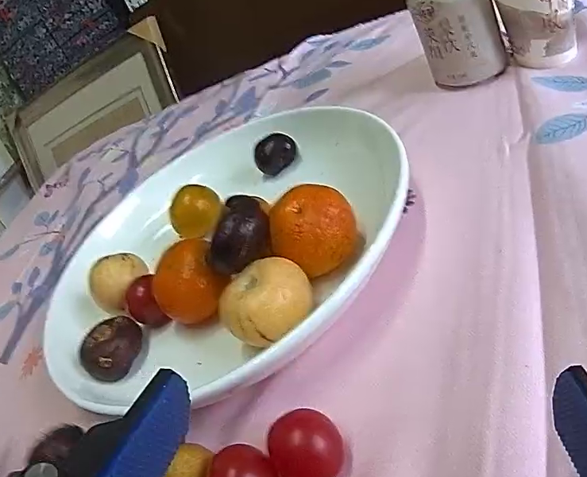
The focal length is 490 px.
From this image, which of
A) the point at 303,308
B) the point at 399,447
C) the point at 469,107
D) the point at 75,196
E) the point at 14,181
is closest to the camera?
the point at 399,447

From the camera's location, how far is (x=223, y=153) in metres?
0.39

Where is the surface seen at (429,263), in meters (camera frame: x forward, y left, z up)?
(0.235, -0.067, -0.012)

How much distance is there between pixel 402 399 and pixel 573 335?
73 mm

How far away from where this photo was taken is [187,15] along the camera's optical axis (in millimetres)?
1145

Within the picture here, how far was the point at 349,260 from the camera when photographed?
248 millimetres

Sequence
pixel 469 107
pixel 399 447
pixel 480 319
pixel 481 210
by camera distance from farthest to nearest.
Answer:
1. pixel 469 107
2. pixel 481 210
3. pixel 480 319
4. pixel 399 447

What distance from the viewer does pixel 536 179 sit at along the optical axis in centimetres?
23.8

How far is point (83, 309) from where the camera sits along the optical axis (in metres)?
0.32

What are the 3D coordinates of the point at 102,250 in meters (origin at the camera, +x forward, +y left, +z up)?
(0.363, 0.150, -0.009)

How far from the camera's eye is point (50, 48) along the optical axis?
4.462 feet

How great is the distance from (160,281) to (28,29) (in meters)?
1.51

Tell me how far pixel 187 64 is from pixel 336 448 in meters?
1.21

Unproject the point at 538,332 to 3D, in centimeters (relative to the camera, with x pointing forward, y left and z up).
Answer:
(17.5, -9.7, -3.8)

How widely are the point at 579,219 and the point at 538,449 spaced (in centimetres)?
11.4

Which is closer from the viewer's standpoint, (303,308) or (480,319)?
(480,319)

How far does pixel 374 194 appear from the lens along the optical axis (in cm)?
27.4

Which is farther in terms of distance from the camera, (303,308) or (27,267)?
(27,267)

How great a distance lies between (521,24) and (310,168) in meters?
0.19

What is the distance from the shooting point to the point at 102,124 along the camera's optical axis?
4.282 feet

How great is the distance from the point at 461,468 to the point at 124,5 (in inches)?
56.23

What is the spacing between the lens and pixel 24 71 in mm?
1424

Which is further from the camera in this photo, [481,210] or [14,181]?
[14,181]
